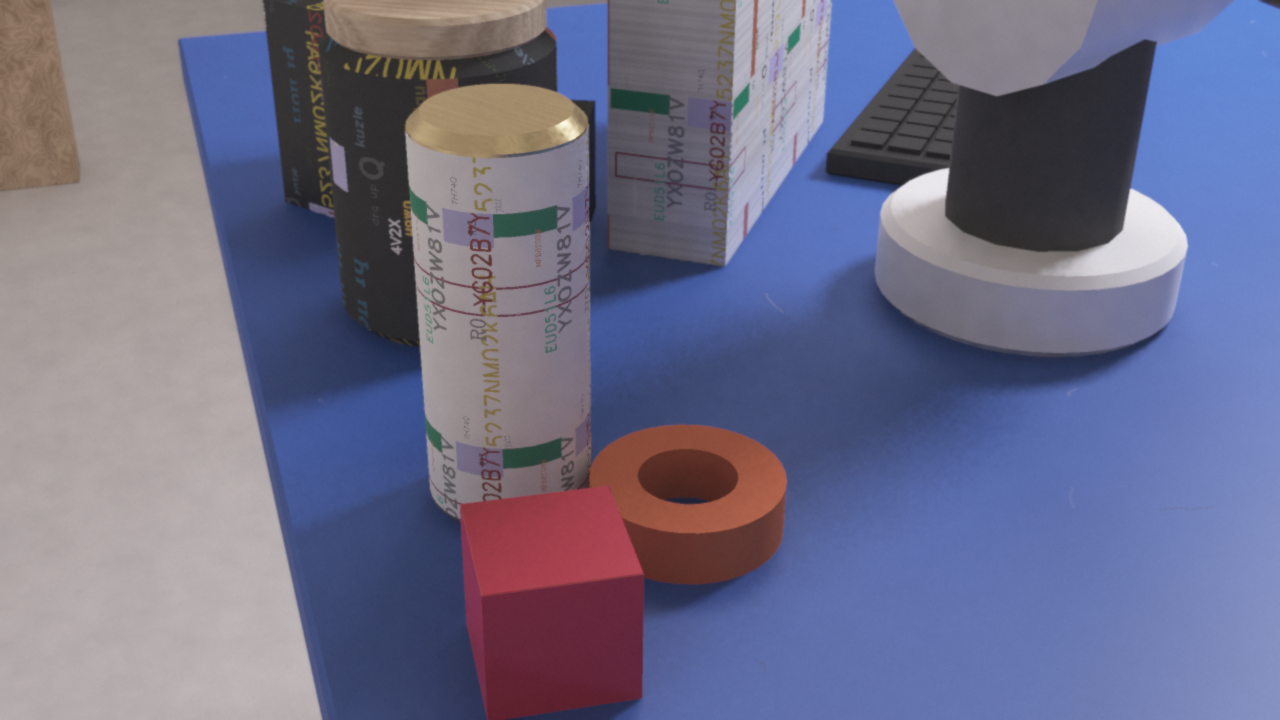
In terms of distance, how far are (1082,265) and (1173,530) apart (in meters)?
0.131

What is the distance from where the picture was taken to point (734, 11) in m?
0.600

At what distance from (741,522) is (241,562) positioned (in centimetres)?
156.9

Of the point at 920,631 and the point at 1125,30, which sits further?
the point at 1125,30

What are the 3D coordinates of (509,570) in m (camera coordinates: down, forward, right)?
(0.055, 0.391, -0.034)

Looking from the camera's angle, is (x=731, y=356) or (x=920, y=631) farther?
(x=731, y=356)

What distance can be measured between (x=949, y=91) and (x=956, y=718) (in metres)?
0.483

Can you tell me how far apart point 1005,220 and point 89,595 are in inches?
60.83

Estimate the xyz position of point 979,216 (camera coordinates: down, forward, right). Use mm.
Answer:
(-57, 595, 135)

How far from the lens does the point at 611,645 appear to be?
1.310ft

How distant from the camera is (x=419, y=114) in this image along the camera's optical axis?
0.429 metres

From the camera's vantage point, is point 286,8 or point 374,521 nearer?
point 374,521

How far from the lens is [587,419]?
18.80 inches

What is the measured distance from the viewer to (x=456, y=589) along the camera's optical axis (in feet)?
1.486

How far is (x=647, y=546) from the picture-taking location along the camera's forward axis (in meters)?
0.453

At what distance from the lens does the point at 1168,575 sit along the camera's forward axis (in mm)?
463

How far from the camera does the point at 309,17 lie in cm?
65.3
